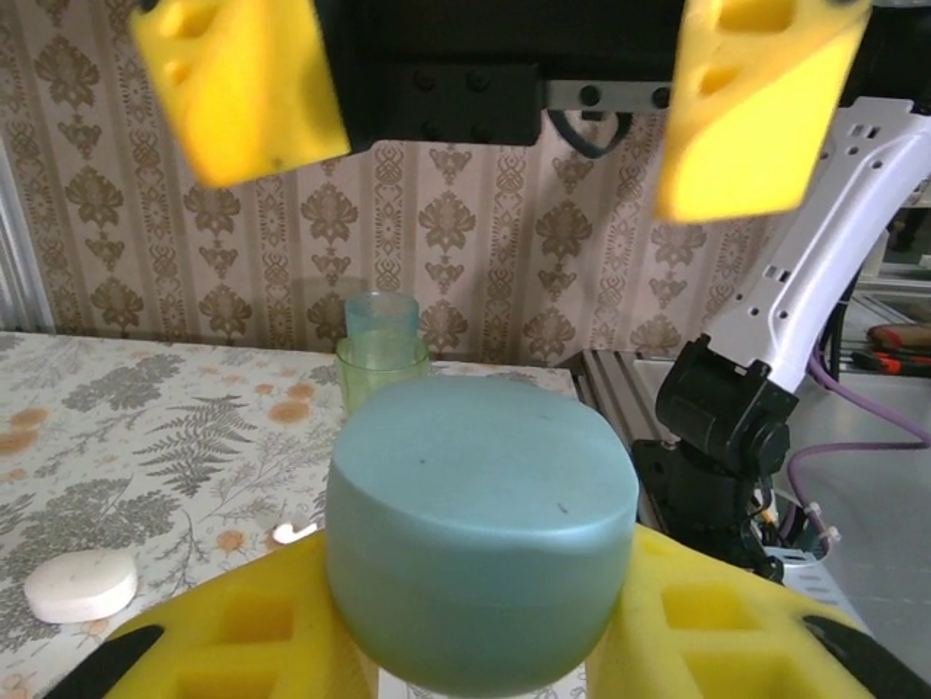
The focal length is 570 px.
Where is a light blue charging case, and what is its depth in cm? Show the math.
Location: (483, 494)
Edges: (327, 520), (629, 554)
Size in pixels = √((629 − 327)² + (554 − 520)²) = 304 px
True size ≈ 3.5 cm
Depth = focal length × true size / size in pixels = 570 × 3.5 / 304 = 6.6 cm
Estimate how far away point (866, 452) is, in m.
0.591
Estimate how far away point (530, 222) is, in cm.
67.7
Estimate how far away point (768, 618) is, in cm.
6.1
